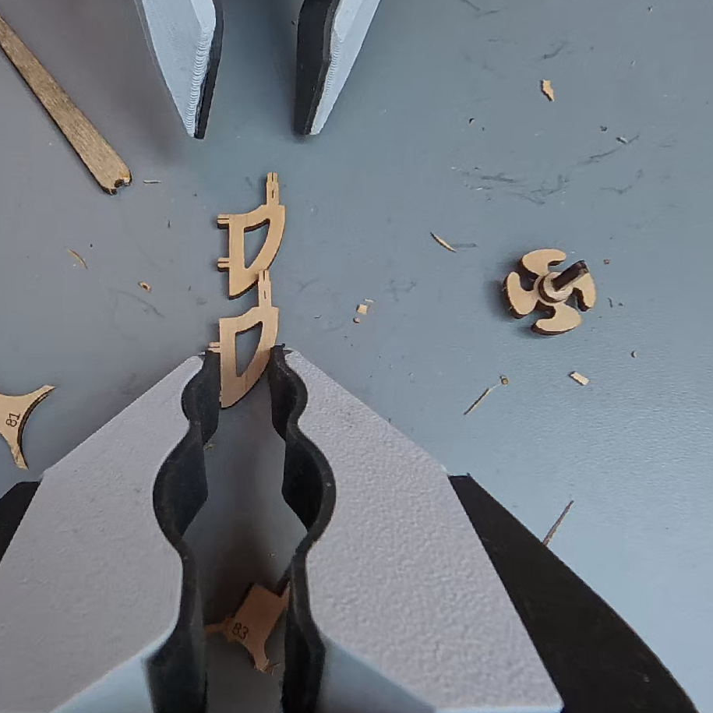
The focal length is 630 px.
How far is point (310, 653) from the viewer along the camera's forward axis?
0.224 ft

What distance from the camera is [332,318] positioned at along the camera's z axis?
16.3 centimetres

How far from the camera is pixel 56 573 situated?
0.236ft

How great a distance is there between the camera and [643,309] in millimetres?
179

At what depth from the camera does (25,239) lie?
15.5 cm

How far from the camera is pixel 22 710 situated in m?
0.056

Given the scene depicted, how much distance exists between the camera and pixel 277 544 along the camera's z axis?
143mm
